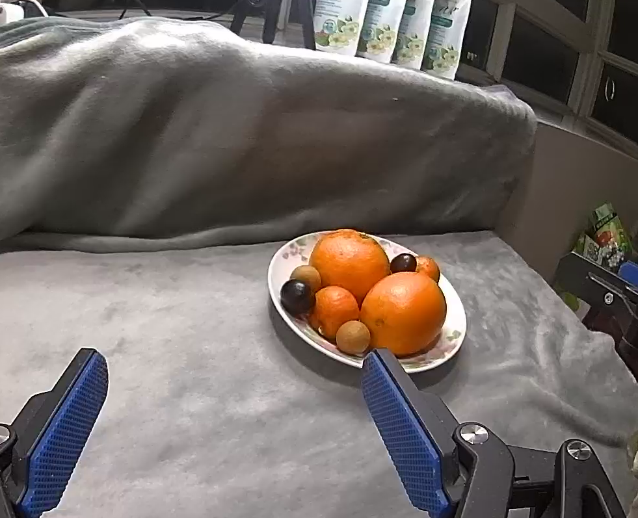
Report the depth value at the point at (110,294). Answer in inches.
Approximately 11.9 inches
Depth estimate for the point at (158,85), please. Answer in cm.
Approximately 29.4 centimetres
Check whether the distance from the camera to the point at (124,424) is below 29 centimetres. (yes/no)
Yes
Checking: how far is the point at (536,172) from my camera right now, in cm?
Approximately 57.4 centimetres
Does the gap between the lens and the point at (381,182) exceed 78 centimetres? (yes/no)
No
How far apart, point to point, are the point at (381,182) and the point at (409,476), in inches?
Approximately 15.6 inches
